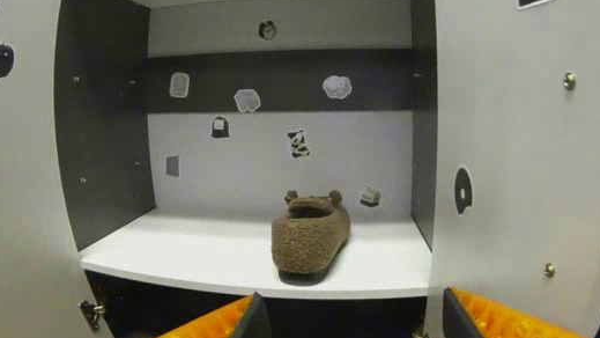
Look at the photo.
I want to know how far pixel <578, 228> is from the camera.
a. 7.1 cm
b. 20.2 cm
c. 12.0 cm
c.

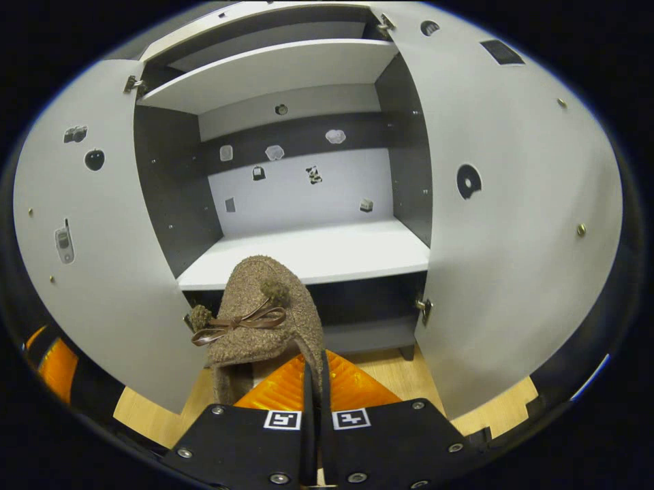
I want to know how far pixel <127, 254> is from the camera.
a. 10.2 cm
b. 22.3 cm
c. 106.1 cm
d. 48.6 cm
b.

